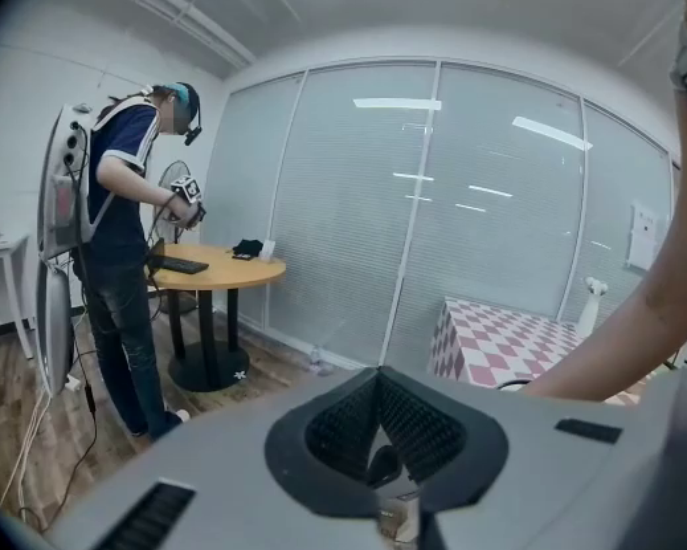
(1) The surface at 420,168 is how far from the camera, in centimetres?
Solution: 105.7 centimetres
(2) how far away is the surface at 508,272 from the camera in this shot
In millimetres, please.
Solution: 934 millimetres
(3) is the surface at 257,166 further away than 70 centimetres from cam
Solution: yes
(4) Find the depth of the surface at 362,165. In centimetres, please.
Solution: 119.7 centimetres
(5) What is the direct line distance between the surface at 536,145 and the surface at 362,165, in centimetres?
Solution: 113.4 centimetres
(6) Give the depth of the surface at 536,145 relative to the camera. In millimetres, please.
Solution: 728 millimetres
